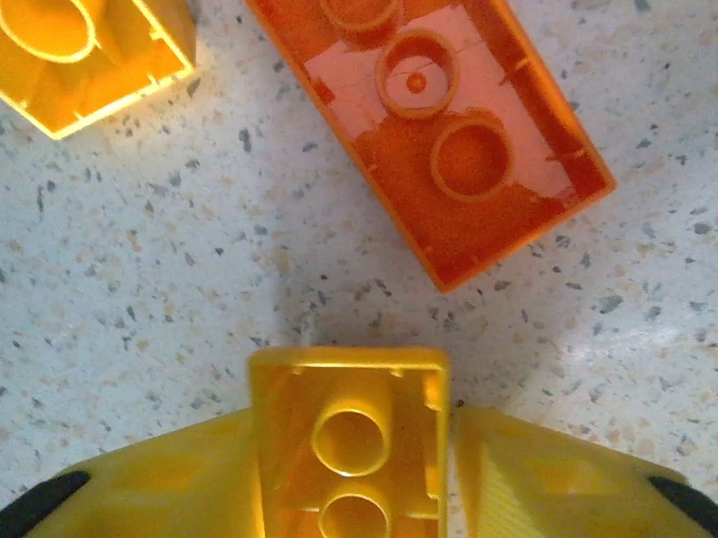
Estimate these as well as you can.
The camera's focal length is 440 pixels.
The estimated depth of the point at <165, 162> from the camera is 9 centimeters.
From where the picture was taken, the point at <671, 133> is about 8 centimeters away.
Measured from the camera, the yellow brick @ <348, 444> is 8 centimeters away.
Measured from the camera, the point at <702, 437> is 9 centimeters away.
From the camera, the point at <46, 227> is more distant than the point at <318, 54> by 2 centimeters.
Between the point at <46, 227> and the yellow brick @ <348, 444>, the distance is 8 centimeters.
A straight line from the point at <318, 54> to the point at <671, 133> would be 6 centimeters long.
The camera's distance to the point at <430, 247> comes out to 7 centimeters.
